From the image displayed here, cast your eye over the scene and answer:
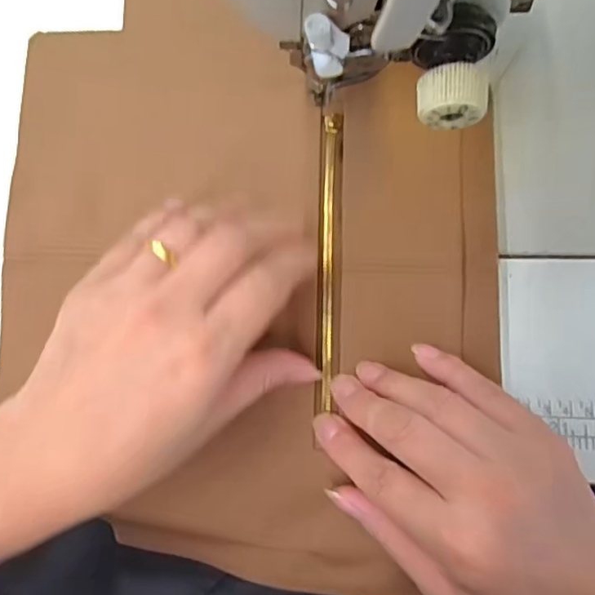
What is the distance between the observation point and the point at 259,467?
0.904 ft

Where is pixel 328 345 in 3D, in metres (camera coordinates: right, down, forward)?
(0.015, 0.025, 0.277)

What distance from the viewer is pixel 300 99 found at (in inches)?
11.57

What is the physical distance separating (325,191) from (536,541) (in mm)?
182

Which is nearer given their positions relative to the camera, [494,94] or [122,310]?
[122,310]

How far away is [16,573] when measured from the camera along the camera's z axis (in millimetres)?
337

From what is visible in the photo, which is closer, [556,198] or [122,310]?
[122,310]

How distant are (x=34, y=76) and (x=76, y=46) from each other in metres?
0.029

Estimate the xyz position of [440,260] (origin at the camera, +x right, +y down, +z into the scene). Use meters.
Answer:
(0.072, -0.019, 0.279)

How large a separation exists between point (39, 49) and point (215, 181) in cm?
12.8

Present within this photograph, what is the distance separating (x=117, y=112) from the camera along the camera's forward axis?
295 millimetres

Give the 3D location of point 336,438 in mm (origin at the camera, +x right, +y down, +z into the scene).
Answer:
(18, 67, 260)

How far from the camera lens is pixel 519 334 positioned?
0.925ft

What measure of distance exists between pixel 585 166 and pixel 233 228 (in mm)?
193

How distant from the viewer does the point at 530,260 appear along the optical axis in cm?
28.8

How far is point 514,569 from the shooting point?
0.683ft

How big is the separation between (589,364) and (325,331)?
13.2 centimetres

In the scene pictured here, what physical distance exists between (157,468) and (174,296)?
0.070 m

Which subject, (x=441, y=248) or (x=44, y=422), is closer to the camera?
(x=44, y=422)

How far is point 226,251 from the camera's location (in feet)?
0.713

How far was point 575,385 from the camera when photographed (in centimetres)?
27.9
